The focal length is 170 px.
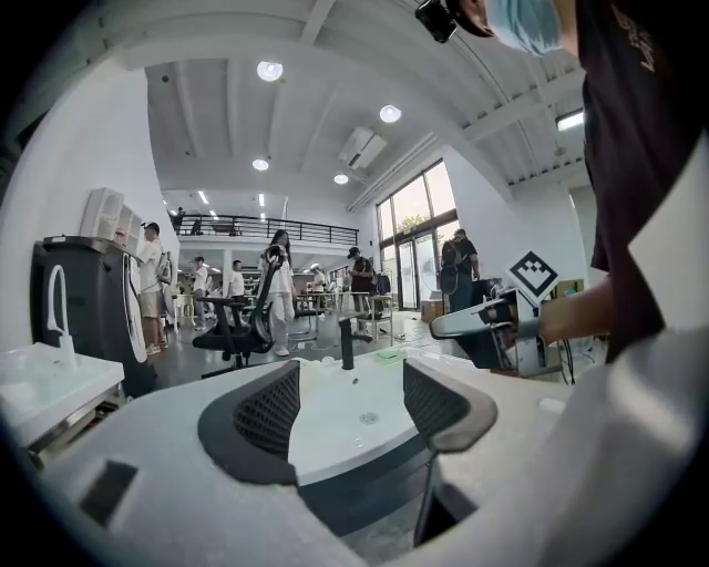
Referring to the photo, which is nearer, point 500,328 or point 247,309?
point 500,328

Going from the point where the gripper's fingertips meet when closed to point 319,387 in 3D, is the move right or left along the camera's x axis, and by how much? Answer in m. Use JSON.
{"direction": "left", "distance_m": 0.116}

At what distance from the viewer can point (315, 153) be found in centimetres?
510.1

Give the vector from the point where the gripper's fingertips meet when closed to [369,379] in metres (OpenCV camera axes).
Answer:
(0.038, 0.279, 0.396)

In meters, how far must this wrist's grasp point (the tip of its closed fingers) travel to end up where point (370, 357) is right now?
0.596

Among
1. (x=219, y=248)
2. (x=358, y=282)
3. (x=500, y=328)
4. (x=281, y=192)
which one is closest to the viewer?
(x=500, y=328)

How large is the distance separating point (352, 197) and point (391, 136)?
336.6cm

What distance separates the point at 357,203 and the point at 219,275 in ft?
20.445

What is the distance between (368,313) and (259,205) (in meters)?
6.779

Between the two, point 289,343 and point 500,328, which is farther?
point 289,343

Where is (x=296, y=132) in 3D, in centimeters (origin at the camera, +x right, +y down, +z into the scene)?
(-190.0, -472.3, 418.8)

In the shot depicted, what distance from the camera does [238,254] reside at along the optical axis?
5.327m

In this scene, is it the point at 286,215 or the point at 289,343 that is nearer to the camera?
the point at 289,343

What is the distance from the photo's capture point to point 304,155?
5164 millimetres

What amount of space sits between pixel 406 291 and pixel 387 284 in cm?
74.4

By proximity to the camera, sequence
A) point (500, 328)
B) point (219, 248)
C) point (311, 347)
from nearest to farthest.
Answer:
1. point (500, 328)
2. point (311, 347)
3. point (219, 248)

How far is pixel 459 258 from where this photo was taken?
2204 mm

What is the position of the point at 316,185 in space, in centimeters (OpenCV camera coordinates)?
(-164.7, -393.6, 640.6)

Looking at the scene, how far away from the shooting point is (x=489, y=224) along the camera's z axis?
9.377 ft

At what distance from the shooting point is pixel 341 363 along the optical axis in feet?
1.940

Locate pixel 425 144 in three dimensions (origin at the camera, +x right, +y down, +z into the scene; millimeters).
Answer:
(1961, -3762, 3726)

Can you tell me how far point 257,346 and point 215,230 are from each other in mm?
6065

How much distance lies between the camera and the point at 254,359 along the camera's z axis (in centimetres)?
165.2

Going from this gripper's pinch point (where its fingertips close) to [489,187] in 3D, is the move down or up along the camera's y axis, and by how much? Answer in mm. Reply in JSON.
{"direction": "up", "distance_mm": 1996}

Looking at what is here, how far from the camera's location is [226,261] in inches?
187.78

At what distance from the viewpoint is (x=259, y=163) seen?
4183mm

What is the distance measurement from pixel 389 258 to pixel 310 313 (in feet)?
13.915
